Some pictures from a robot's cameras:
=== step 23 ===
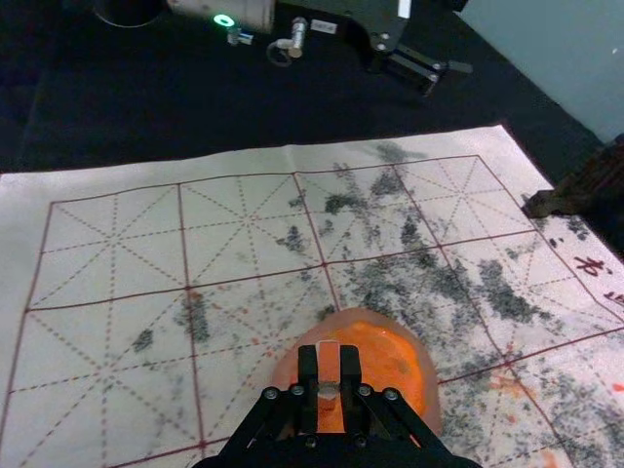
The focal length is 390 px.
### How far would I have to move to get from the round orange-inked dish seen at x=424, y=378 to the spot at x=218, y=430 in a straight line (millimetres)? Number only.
122

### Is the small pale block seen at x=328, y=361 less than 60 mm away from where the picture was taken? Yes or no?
No.

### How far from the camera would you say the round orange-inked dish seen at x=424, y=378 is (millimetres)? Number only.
225

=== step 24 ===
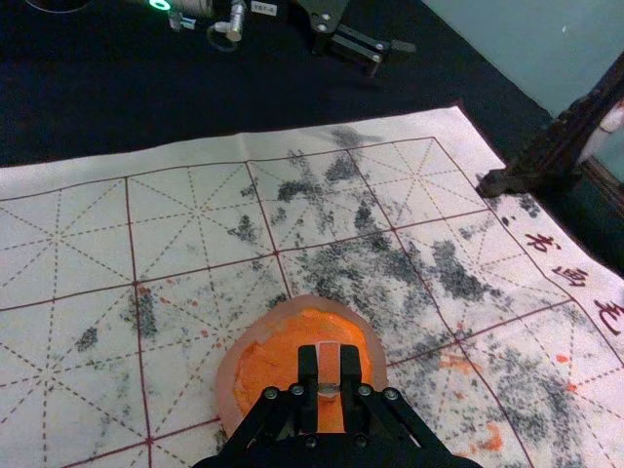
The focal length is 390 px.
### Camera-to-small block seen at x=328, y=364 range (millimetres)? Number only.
150

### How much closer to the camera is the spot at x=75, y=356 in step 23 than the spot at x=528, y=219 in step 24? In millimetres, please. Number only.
105

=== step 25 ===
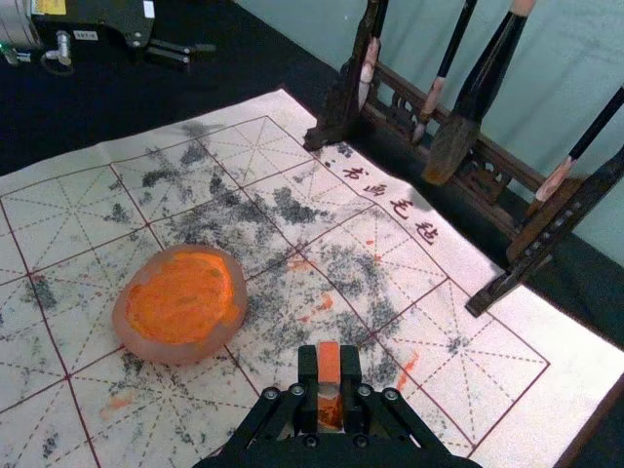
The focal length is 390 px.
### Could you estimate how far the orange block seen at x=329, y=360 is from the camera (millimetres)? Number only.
158

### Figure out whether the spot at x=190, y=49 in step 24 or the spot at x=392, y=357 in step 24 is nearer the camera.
spot at x=392, y=357 in step 24

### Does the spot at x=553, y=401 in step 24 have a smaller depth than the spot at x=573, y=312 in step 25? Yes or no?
Yes.

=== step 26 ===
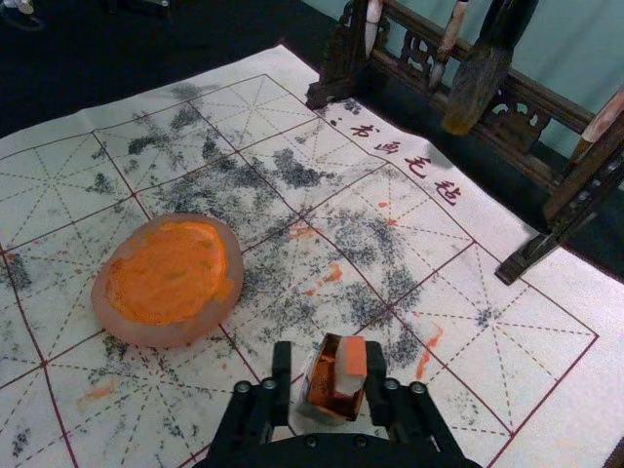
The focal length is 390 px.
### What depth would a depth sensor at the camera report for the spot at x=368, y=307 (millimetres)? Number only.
260

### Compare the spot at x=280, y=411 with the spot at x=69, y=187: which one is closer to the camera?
spot at x=280, y=411

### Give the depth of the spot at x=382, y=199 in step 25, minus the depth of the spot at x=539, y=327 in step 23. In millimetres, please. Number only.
122

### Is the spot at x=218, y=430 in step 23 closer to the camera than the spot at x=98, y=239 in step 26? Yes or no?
Yes.

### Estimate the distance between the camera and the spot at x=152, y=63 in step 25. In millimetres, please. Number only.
349

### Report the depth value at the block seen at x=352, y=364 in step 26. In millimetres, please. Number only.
148

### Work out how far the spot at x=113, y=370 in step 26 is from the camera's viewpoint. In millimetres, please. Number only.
228

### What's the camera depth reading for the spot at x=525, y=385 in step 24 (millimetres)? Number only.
237

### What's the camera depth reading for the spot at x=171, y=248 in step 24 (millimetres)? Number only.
276

